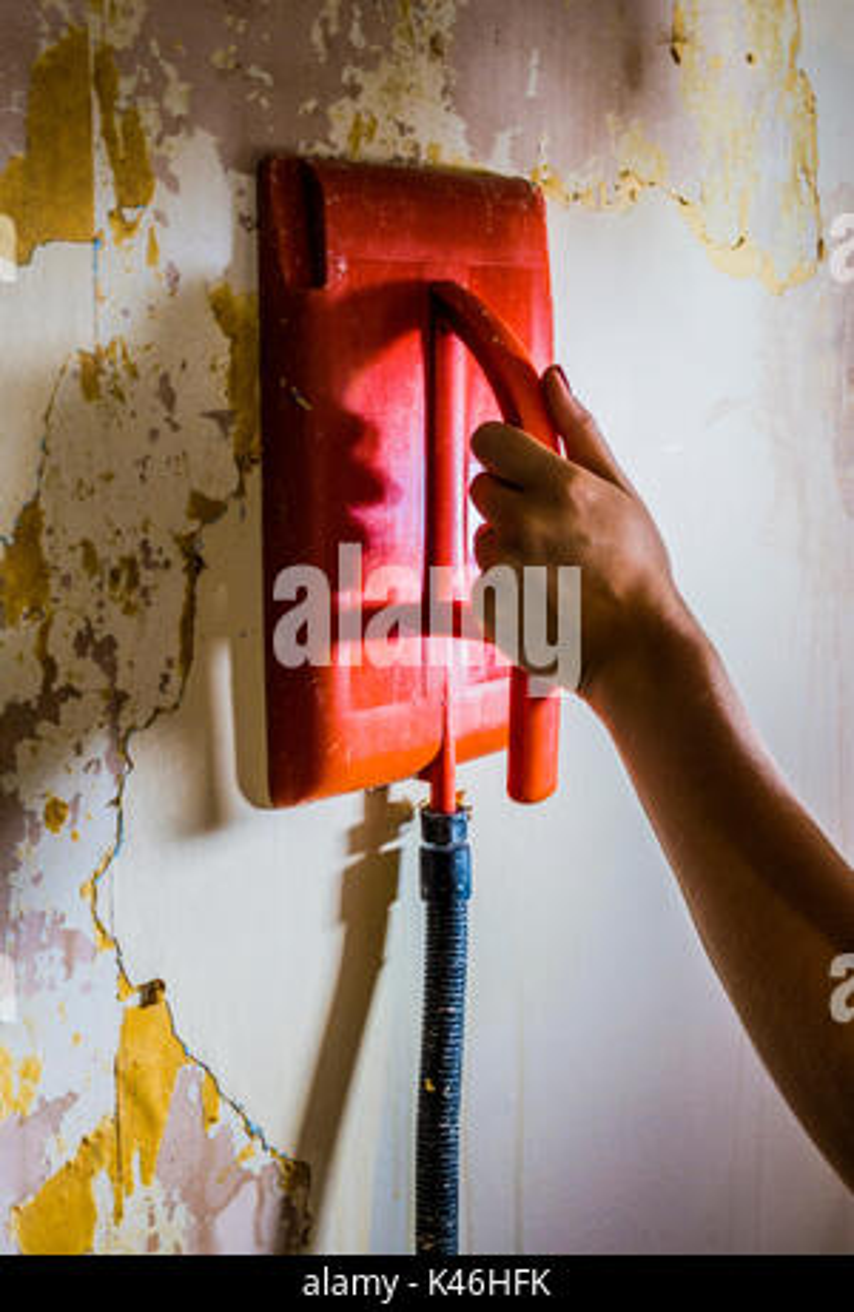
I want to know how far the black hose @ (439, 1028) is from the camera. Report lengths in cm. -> about 83.2cm
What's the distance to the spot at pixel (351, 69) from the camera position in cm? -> about 79.1cm
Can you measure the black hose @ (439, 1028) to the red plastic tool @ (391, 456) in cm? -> about 26.7cm
